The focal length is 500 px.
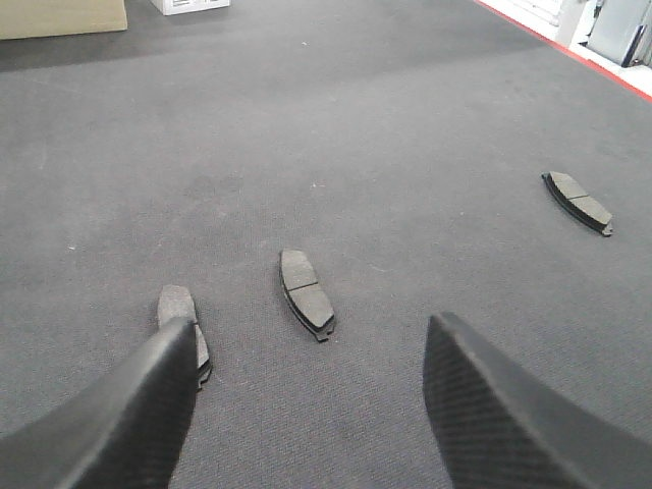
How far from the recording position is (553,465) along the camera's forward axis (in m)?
0.07

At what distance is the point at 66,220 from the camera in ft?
1.80

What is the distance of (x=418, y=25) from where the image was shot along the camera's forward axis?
1.02 metres

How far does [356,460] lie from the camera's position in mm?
379

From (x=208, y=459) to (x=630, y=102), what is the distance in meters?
0.82

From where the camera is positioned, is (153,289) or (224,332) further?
(153,289)

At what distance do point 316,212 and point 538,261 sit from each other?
24.6 centimetres

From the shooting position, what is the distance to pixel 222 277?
501 mm

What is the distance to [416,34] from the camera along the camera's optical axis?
38.79 inches

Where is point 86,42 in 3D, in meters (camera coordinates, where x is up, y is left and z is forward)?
(0.314, 0.395, 0.879)

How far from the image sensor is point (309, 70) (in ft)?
2.78

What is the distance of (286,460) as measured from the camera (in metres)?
0.38

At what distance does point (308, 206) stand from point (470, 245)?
187 millimetres

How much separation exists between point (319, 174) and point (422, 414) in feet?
1.05

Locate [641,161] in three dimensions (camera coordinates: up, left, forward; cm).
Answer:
(8.5, -44.7, 69.1)

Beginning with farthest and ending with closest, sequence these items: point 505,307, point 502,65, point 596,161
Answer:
point 502,65 > point 596,161 > point 505,307

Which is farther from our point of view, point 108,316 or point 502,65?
point 502,65

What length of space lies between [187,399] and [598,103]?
876 mm

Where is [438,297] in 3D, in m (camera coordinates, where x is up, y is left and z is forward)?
(-0.074, -0.123, 0.496)

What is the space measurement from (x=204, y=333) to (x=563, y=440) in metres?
0.41

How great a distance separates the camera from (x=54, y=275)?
1.613 feet

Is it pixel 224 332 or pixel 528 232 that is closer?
pixel 224 332

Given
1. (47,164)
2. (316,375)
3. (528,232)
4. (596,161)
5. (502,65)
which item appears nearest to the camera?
(316,375)
